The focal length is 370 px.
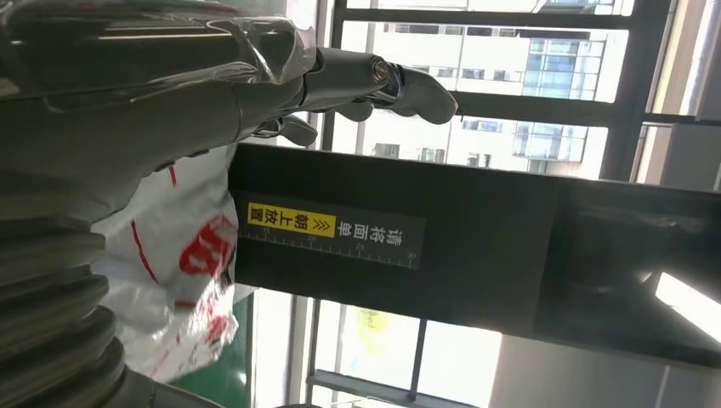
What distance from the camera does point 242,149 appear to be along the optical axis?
1.141ft

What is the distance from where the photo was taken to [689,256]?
0.907 ft
